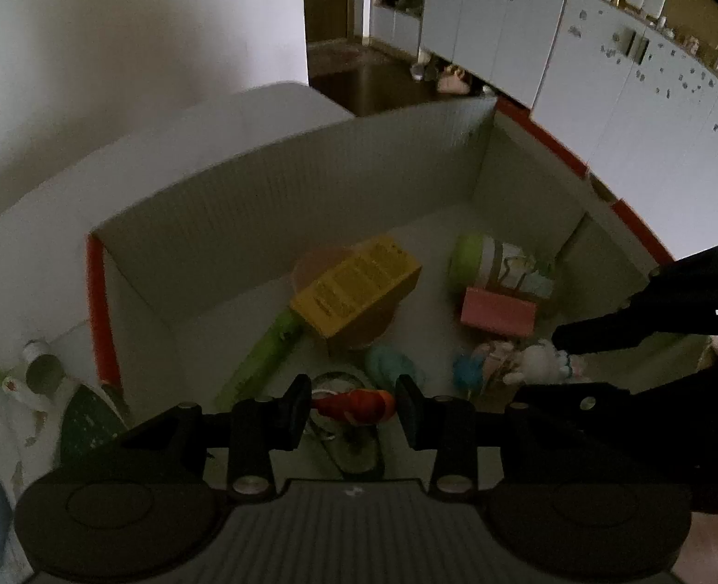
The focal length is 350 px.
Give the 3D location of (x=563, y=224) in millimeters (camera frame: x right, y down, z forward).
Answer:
(140, -46, 205)

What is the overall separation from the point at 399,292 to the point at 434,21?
2356 mm

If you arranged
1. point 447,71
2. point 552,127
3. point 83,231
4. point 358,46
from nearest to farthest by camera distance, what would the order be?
point 83,231 → point 552,127 → point 447,71 → point 358,46

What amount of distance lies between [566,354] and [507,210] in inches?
5.52

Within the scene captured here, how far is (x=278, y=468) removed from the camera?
0.178 m

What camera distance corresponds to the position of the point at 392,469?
17.9 centimetres

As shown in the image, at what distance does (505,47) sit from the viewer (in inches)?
55.70

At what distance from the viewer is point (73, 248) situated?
0.266 meters

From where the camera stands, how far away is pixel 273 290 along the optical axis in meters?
0.241

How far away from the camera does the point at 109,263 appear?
145mm

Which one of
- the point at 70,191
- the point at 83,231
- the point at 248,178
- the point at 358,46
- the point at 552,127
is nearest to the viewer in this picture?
the point at 248,178

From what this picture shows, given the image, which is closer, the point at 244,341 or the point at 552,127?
the point at 244,341

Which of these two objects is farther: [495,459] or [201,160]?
[201,160]

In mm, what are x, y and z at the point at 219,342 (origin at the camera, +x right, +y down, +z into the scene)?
(-93, 34, 218)

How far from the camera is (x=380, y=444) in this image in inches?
7.24

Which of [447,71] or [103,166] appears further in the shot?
[447,71]

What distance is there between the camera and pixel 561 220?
20.4 centimetres

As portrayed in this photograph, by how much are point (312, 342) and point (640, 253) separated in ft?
0.701

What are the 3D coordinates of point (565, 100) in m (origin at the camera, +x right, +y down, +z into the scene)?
(1.033, -0.963, 1.309)

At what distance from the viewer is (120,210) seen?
292 millimetres

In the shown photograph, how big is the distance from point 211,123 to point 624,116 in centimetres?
166.0

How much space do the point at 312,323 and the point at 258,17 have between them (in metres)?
1.112

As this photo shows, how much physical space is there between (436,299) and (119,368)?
200mm
